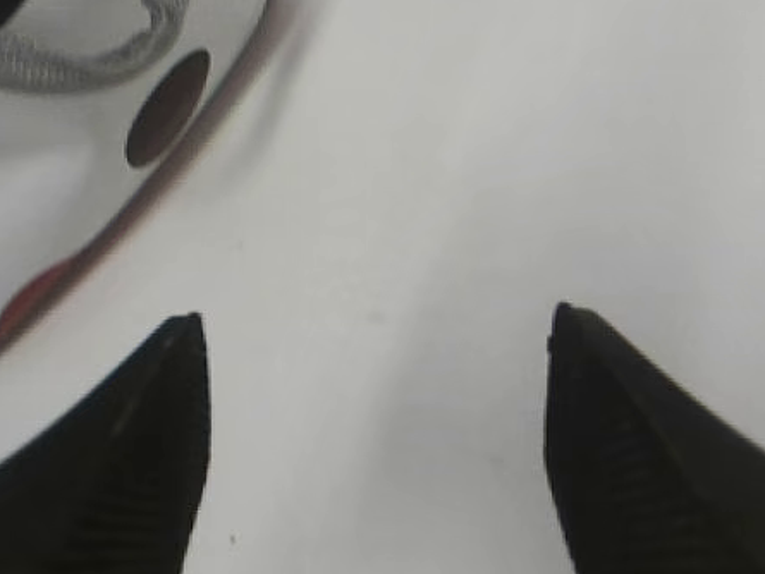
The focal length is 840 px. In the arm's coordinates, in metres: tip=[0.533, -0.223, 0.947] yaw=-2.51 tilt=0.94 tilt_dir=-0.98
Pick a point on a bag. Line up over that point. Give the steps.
Bag: pixel (4, 105)
Going straight down, the gripper lands at: (337, 538)
Error right in the picture ≈ -0.097 m
Error up in the picture ≈ 0.103 m
Picture right, in the arm's axes = (cos(yaw), sin(yaw)) = (cos(-2.51), sin(-2.51)) = (-0.807, -0.590)
Picture up, in the arm's axes = (-sin(yaw), cos(yaw)) = (0.590, -0.807)
Move = error right · picture right + error up · picture up = -0.097 · (-0.807, -0.590) + 0.103 · (0.590, -0.807) = (0.139, -0.026) m
Target = tip + move = (0.533, -0.223) + (0.139, -0.026) = (0.672, -0.249) m
Length of the move = √(0.139² + (-0.026)²) = 0.141 m
Already lined up (within 0.02 m)? 0.141 ≥ 0.02, so no
